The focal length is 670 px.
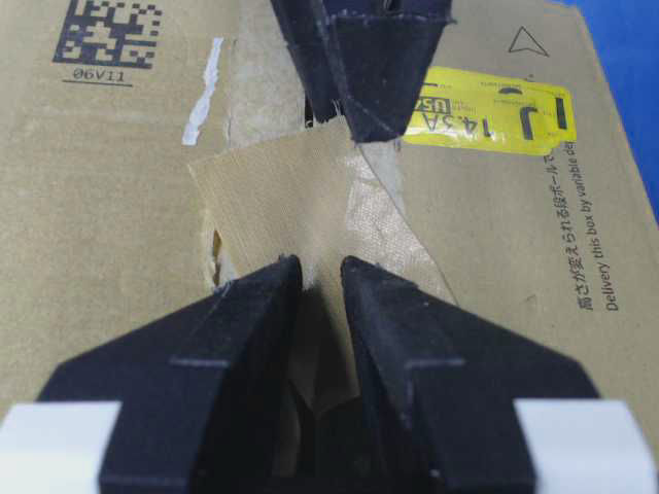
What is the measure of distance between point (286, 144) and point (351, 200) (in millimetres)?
26

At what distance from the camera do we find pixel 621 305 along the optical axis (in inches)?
7.08

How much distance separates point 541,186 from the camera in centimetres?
19.9

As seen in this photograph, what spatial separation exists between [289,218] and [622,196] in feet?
0.335

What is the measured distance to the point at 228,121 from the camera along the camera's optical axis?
7.81 inches

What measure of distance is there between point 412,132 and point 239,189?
0.057 metres

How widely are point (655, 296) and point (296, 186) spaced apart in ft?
0.338

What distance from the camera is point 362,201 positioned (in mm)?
182

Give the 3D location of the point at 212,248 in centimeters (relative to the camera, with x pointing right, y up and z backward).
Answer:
(-2.9, 0.2, -17.5)

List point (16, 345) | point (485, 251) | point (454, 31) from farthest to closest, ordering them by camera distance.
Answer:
point (454, 31) → point (485, 251) → point (16, 345)

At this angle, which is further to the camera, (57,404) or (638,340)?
(638,340)

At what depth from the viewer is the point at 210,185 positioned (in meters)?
0.182

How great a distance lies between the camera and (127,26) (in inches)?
8.46

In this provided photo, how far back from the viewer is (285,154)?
18.8cm

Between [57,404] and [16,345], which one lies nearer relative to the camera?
[57,404]

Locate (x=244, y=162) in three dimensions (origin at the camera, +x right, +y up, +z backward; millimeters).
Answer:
(-22, 26, -187)

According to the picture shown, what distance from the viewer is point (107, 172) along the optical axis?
185 mm

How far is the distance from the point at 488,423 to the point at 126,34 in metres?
0.186

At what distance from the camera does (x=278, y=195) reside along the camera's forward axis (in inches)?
7.13

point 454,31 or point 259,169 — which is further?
point 454,31

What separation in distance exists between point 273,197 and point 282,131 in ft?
0.090

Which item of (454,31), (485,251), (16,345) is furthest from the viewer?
(454,31)

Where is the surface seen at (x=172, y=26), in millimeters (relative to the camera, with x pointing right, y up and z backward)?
(-49, 74, -217)
